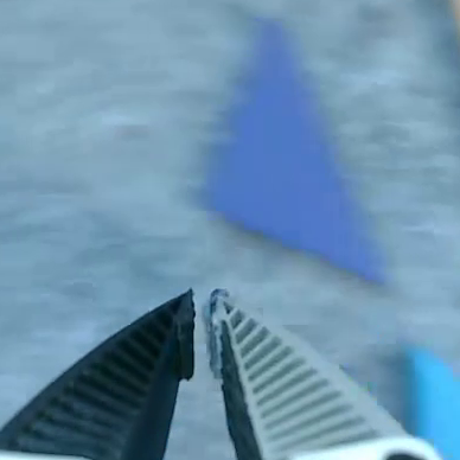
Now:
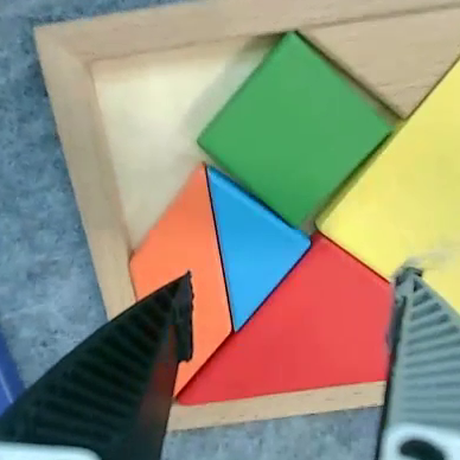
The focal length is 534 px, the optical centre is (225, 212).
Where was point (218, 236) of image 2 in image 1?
out of view
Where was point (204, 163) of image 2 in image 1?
out of view
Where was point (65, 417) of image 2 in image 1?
on the gripper
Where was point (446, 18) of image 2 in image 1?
out of view
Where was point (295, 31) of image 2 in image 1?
out of view
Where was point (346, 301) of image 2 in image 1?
out of view
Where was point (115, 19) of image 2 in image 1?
out of view
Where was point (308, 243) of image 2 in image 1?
out of view
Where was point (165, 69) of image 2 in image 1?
out of view
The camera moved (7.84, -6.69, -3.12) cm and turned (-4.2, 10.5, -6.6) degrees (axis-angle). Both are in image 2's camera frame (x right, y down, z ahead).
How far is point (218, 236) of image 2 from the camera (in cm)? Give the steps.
In image 1: out of view, so can't triangulate
Depth by eye ≈ 14.3 cm
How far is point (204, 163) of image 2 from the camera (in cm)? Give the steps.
In image 1: out of view, so can't triangulate
Depth by eye ≈ 14.0 cm
